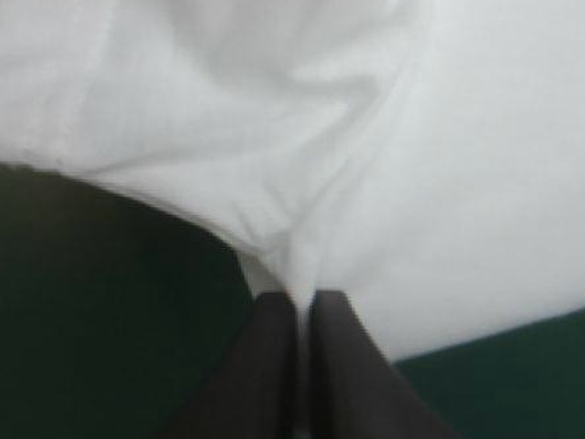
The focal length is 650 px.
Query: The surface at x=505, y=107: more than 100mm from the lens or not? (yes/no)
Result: yes
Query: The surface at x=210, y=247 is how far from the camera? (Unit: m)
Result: About 0.178m.
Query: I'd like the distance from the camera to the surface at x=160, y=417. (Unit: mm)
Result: The depth is 200mm.
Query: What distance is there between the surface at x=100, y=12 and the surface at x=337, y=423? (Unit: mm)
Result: That's roughly 113mm.
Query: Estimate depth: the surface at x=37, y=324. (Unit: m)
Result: Around 0.186m.
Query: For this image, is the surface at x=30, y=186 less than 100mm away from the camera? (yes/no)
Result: no
